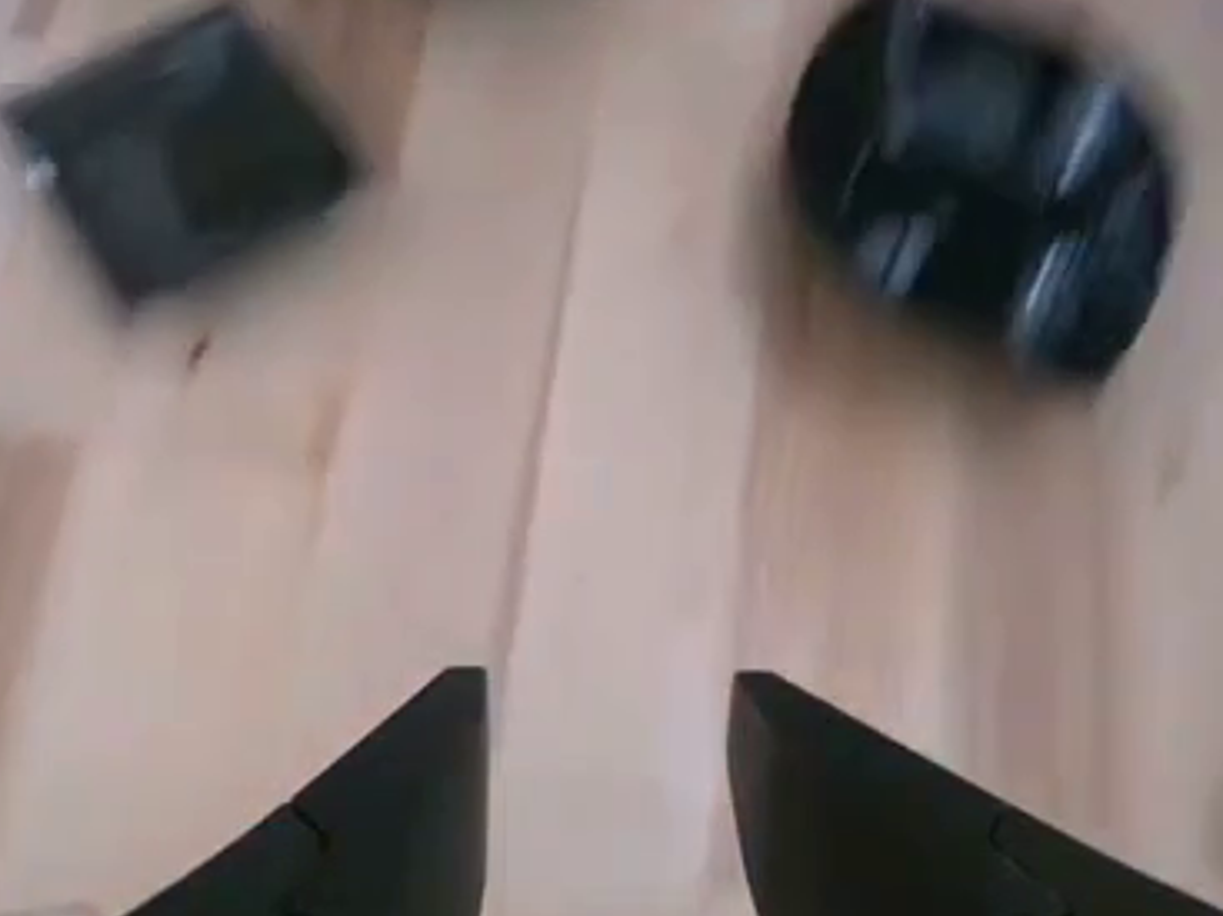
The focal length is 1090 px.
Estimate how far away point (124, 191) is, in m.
0.238
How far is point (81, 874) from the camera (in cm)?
20.1
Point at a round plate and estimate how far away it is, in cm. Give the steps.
Pixel: (981, 171)
Opposite edges: (801, 85), (1163, 263)
Size in the image = √((1163 − 801)² + (263 − 85)²) = 403 px
True size ≈ 8.4 cm
Distance = focal length × true size ÷ size in the image = 1090 × 8.4 ÷ 403 = 22.7 cm
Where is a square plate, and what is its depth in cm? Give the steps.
Pixel: (181, 141)
Opposite edges: (63, 214), (299, 83)
Size in the image = √((299 − 63)² + (214 − 83)²) = 270 px
True size ≈ 6.0 cm
Distance = focal length × true size ÷ size in the image = 1090 × 6.0 ÷ 270 = 24.2 cm
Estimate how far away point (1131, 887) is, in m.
0.063
